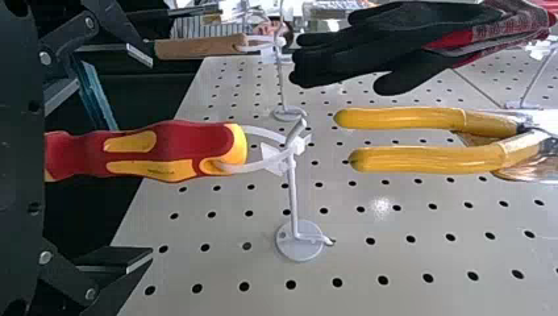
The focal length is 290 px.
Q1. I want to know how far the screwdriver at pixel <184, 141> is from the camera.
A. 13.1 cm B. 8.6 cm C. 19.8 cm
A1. A

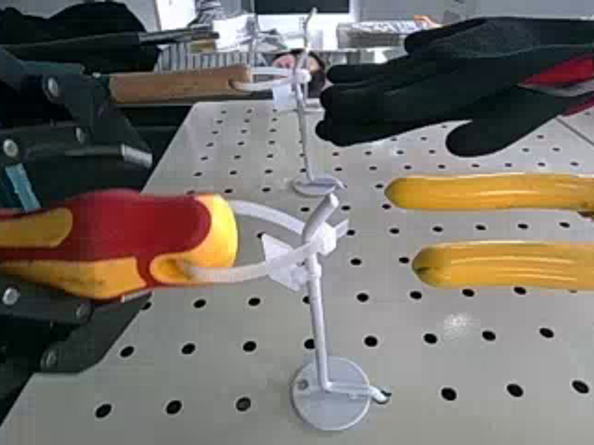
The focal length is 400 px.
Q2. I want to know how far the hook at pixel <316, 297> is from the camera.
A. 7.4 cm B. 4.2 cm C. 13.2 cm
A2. C

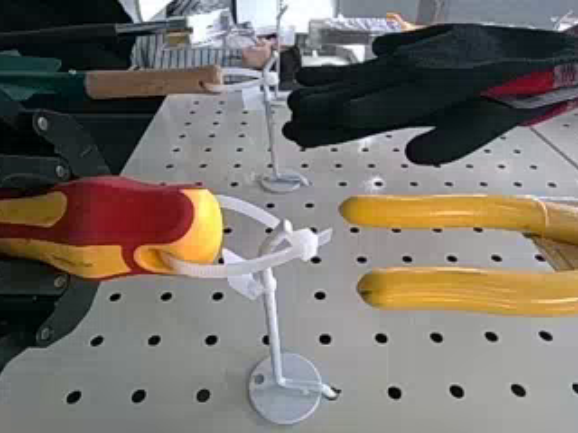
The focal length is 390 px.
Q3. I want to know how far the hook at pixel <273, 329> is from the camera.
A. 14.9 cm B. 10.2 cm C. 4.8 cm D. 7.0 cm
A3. A

